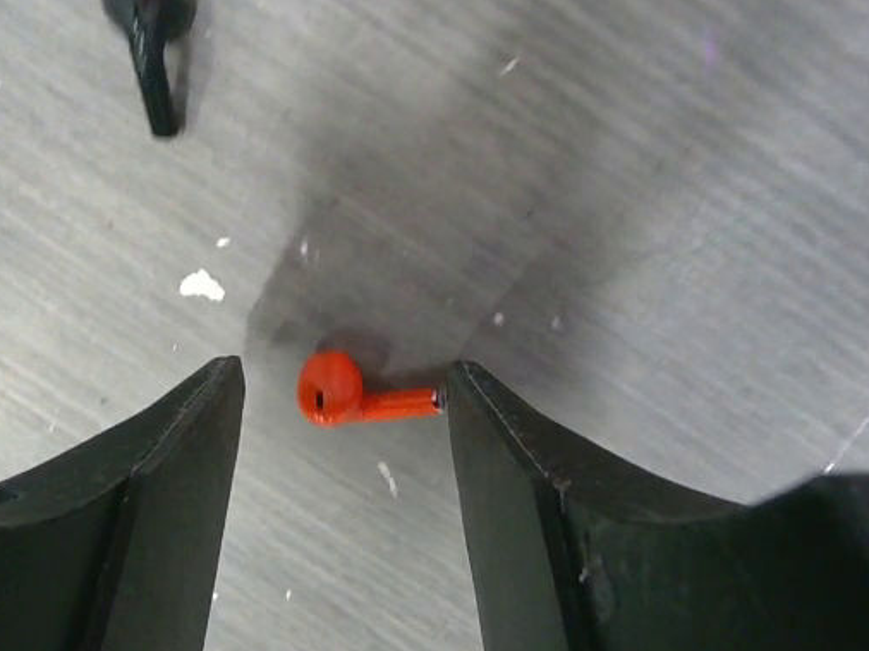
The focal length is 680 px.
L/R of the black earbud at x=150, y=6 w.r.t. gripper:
left
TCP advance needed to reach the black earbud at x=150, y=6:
3.8 cm
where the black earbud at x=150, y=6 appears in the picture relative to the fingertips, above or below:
above
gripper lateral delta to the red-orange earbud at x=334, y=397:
left: 0.2 cm
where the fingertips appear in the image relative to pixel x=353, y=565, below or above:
above
